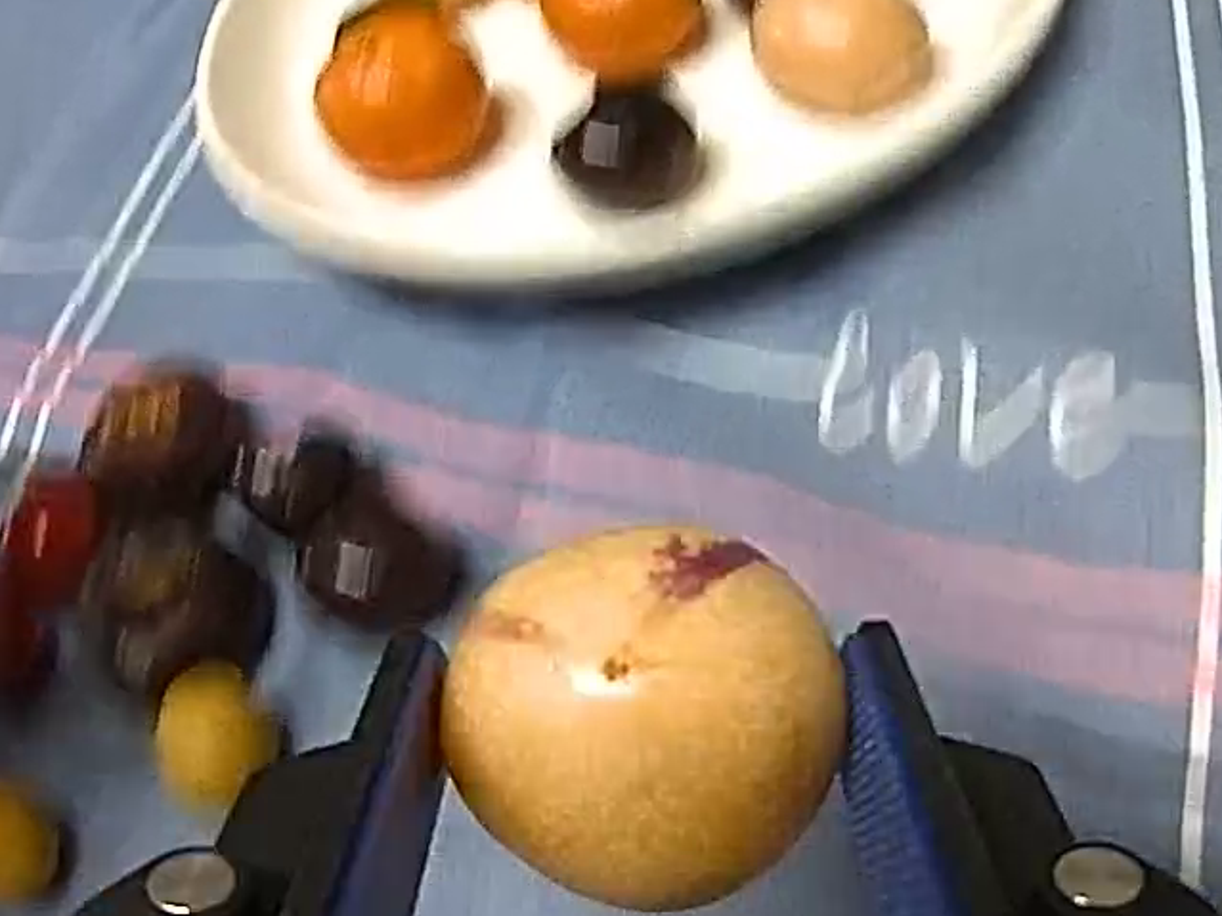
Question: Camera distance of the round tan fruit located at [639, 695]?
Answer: about 10.1 centimeters

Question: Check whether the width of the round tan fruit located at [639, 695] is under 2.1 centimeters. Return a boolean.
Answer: false

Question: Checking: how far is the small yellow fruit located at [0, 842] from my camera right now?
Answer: about 20.5 centimeters

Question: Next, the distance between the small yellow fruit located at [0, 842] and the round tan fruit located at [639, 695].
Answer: about 18.6 centimeters

